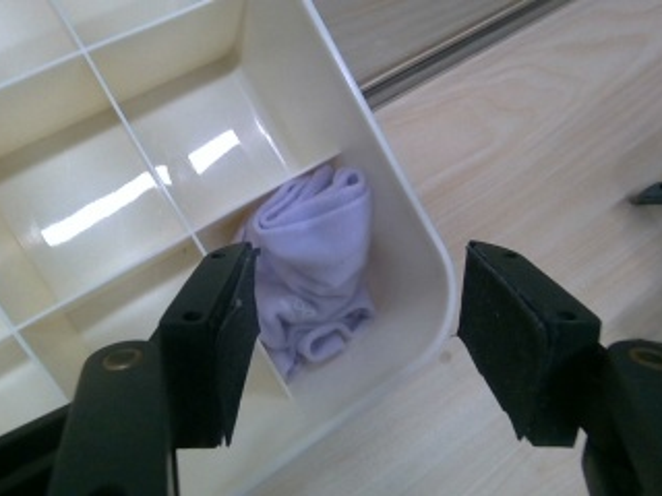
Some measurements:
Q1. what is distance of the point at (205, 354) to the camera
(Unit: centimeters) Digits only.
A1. 7.0

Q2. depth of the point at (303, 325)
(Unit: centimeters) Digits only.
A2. 16.1

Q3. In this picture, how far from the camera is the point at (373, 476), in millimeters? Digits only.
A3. 210

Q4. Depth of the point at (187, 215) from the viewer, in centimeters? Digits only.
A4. 18.5

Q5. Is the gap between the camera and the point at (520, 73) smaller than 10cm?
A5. no

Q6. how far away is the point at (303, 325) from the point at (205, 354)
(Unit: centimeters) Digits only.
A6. 9.2

